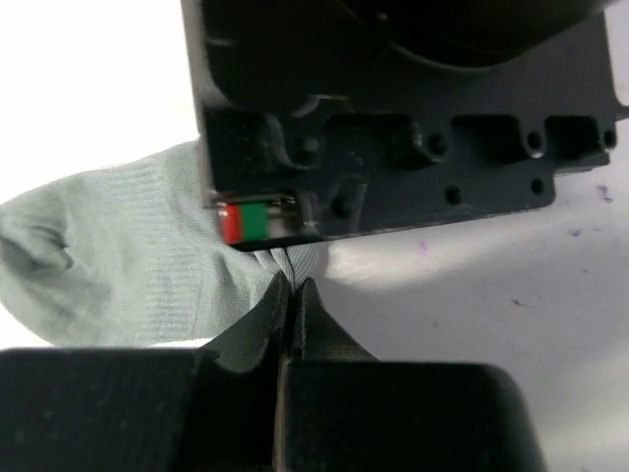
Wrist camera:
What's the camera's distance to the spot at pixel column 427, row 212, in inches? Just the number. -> 2.3
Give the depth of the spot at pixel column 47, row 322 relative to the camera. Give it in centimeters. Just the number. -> 16.9
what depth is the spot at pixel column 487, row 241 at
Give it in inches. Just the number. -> 5.5
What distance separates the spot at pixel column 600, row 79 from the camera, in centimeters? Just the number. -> 6.9
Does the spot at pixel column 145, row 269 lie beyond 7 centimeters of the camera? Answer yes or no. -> yes
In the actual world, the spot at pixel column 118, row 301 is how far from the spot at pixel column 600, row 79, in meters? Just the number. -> 0.181
